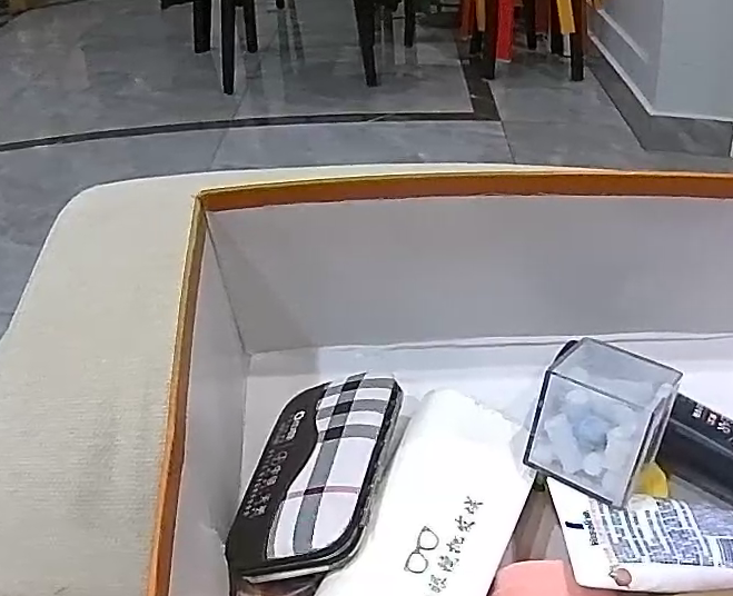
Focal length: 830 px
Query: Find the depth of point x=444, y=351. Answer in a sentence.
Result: The distance between the lens and point x=444, y=351 is 411 mm.
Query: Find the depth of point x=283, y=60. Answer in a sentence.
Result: The distance between the lens and point x=283, y=60 is 2369 mm.
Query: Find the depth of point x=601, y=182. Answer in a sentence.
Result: The distance between the lens and point x=601, y=182 is 337 mm.
